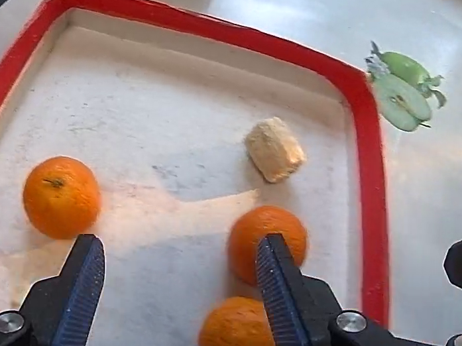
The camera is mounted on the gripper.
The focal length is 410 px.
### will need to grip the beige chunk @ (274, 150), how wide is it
1.0 inches.

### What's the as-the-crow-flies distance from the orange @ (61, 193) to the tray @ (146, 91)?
3.7 inches.

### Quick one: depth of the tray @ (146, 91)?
9.2 inches.

